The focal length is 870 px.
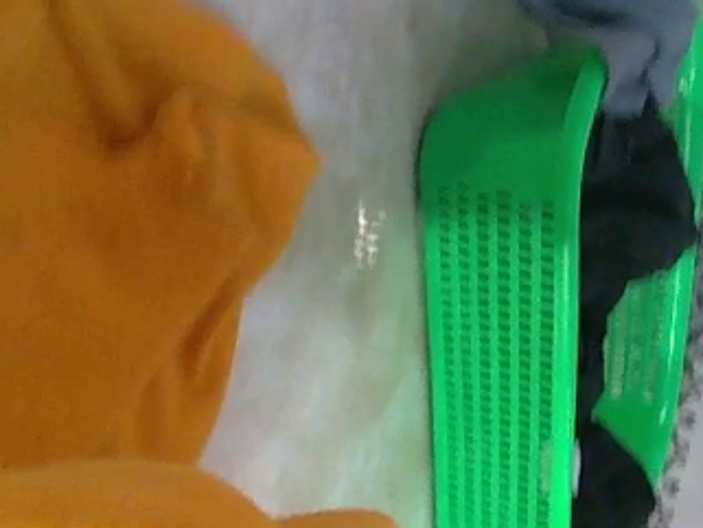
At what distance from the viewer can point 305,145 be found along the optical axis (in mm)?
343

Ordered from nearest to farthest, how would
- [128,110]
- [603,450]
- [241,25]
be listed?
[128,110]
[241,25]
[603,450]

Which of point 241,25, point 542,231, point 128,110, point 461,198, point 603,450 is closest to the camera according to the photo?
point 128,110

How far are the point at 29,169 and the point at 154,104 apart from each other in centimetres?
5.1

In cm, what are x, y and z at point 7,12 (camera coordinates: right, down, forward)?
(-9.3, -6.8, 23.6)

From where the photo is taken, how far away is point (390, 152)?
430 millimetres

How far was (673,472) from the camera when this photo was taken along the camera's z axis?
726 mm

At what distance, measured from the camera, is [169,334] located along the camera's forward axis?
11.14 inches

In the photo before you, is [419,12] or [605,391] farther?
[605,391]

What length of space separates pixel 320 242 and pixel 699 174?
0.33m

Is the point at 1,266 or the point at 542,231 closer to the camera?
the point at 1,266

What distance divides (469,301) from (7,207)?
0.858ft

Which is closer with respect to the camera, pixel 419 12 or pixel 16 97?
pixel 16 97

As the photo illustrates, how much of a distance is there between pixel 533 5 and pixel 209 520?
36.4 centimetres

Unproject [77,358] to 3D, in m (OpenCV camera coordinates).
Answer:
(-0.084, 0.029, 0.262)

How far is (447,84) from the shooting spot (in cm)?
47.1

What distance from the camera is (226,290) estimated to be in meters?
0.30

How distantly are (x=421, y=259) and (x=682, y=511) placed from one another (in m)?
0.40

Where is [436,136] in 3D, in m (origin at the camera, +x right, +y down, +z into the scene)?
(0.043, -0.063, 0.438)

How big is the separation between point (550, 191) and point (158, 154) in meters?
0.18

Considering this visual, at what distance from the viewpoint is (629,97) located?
0.48 meters

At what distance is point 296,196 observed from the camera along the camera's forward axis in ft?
1.12

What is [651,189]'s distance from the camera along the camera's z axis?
498 mm
